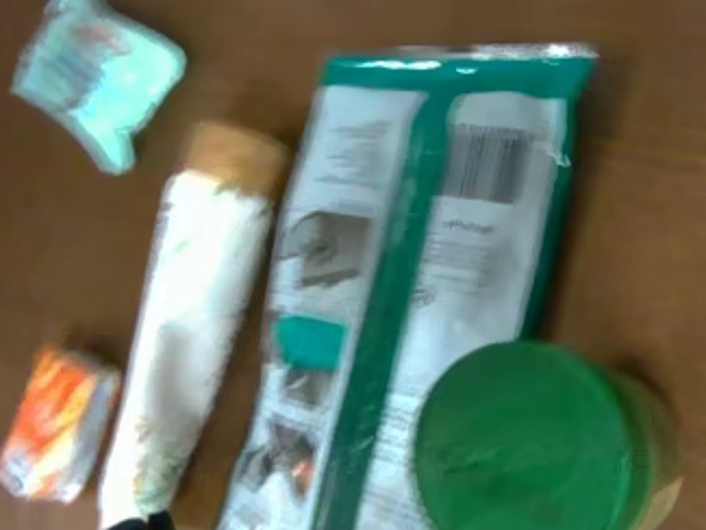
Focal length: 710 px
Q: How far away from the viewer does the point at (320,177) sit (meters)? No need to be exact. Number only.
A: 0.34
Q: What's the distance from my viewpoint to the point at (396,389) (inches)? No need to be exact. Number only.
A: 12
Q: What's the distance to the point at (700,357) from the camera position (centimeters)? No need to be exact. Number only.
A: 24
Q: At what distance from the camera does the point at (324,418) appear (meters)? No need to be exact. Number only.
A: 0.31
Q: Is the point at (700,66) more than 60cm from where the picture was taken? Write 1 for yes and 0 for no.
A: 0
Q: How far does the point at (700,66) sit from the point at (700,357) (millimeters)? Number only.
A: 117
